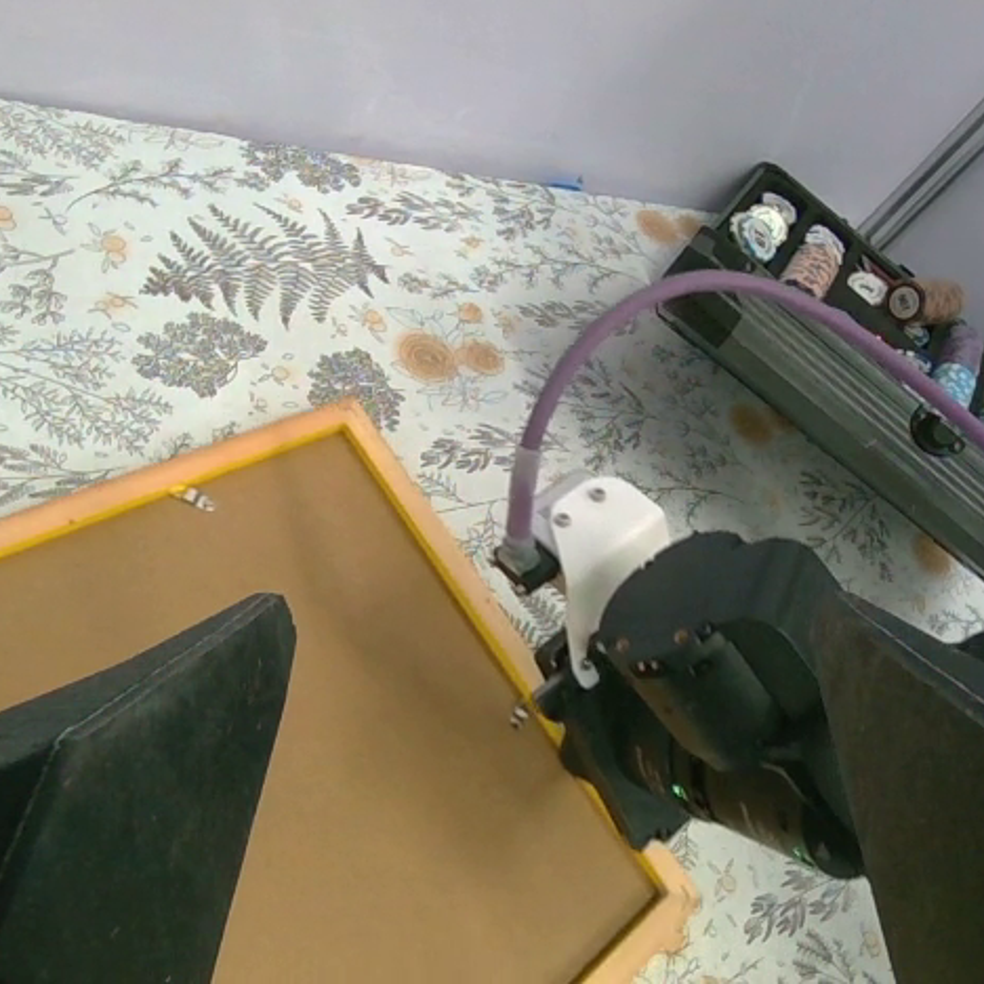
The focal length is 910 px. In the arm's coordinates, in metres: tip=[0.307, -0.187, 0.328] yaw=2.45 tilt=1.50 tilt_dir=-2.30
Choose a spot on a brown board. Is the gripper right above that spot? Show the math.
Brown board: at (438, 863)
Going straight down, the gripper lands at: (227, 914)
Gap right in the picture ≈ 0.091 m
Gap up in the picture ≈ 0.030 m
Picture right, in the arm's axes = (cos(yaw), sin(yaw)) = (cos(2.45), sin(2.45)) = (-0.770, 0.638)
Picture up, in the arm's axes = (-sin(yaw), cos(yaw)) = (-0.638, -0.770)
Move = gap right × picture right + gap up × picture up = 0.091 × (-0.770, 0.638) + 0.030 × (-0.638, -0.770) = (-0.089, 0.035) m
New position = tip + move = (0.307, -0.187) + (-0.089, 0.035) = (0.218, -0.152) m
Length of the move = √((-0.089)² + 0.035²) = 0.096 m
Lined up (within 0.02 m)? 0.096 ≥ 0.02, so no
